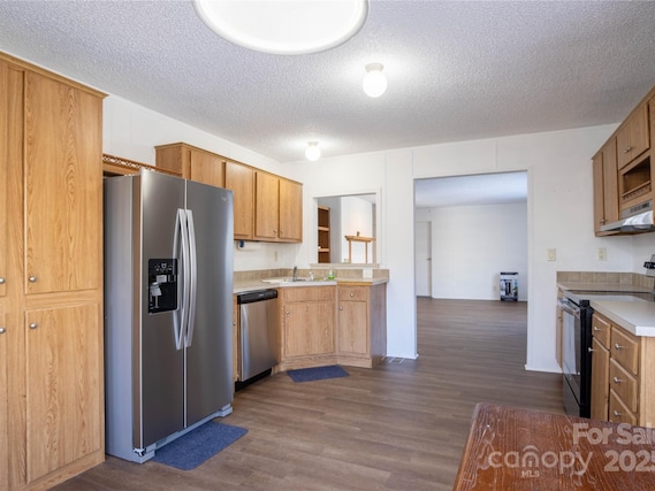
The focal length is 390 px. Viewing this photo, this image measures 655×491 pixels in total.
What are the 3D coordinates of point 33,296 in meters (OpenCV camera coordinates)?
(-1.45, 0.25, 1.91)

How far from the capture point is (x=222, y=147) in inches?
159

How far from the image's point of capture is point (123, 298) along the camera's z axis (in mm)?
2251

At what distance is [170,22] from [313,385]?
9.58 feet

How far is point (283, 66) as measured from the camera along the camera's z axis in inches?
97.5

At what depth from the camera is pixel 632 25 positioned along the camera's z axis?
2072 millimetres

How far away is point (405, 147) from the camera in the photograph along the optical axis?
174 inches

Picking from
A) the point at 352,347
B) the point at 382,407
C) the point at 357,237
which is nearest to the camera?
the point at 382,407

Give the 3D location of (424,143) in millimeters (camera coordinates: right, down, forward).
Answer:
(1046, -1110, 4238)

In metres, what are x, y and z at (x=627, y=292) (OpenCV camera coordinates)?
(2.13, 0.33, 2.79)

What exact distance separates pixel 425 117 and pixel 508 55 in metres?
1.10

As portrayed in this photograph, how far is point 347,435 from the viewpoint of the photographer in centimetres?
255

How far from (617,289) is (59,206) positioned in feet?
12.5

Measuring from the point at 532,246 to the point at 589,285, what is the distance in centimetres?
71

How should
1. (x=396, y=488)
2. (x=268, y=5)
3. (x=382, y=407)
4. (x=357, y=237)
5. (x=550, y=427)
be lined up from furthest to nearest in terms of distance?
(x=357, y=237)
(x=382, y=407)
(x=396, y=488)
(x=268, y=5)
(x=550, y=427)

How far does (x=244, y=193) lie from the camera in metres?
3.88

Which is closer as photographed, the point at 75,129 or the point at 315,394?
the point at 75,129

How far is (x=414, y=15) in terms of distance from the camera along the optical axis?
6.44 feet

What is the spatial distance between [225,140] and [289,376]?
2.49 meters

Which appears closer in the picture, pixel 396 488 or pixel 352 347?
pixel 396 488

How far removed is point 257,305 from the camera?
3556 mm

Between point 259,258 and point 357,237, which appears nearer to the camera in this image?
point 259,258

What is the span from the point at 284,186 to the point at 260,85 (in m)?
1.83
